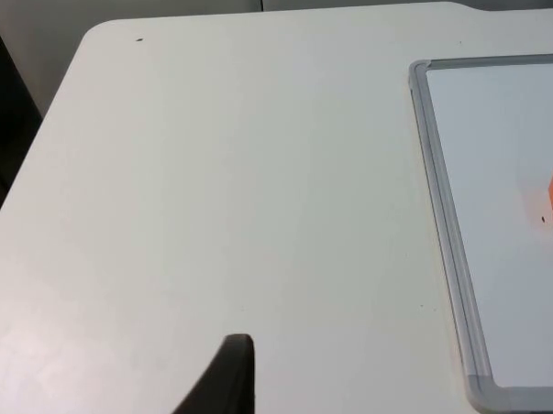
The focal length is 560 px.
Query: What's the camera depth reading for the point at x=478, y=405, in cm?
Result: 38.3 cm
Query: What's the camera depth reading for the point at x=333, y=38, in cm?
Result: 69.7 cm
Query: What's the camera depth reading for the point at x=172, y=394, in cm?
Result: 40.6 cm
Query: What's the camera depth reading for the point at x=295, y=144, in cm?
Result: 57.4 cm
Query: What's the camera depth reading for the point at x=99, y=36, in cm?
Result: 74.8 cm
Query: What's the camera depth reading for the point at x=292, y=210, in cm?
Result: 51.5 cm
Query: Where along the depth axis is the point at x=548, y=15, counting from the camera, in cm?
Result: 69.1 cm
